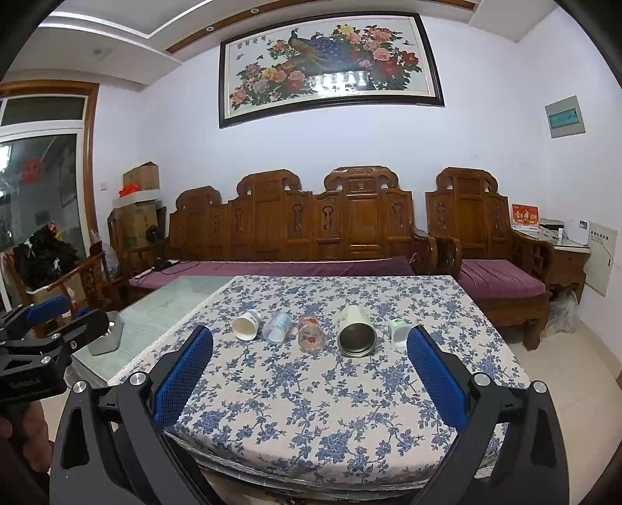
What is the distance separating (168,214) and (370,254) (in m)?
1.93

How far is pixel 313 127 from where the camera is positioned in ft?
5.16

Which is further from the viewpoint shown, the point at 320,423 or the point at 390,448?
the point at 320,423

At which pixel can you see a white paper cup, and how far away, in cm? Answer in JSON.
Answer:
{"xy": [246, 324], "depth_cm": 60.8}

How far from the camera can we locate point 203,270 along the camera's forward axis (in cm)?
165.4

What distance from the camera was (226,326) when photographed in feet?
2.25

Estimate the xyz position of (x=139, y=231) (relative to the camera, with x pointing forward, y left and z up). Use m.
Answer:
(1.738, 1.518, 0.271)

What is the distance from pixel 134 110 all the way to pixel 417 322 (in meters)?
3.33

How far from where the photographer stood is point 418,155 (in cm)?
145.0

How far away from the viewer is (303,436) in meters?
0.32

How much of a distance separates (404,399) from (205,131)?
2285mm

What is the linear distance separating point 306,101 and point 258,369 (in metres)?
1.78

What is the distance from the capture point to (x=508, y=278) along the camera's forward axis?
97.5 centimetres

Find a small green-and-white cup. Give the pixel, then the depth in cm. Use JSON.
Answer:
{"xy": [397, 330], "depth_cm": 52.0}

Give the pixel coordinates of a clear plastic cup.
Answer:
(277,326)

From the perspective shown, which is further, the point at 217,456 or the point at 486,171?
the point at 486,171

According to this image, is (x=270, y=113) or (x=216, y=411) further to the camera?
(x=270, y=113)

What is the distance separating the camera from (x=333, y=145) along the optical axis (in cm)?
158.0

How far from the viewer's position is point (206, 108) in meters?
1.70

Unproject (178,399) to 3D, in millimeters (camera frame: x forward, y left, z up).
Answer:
(72, 51, -54)
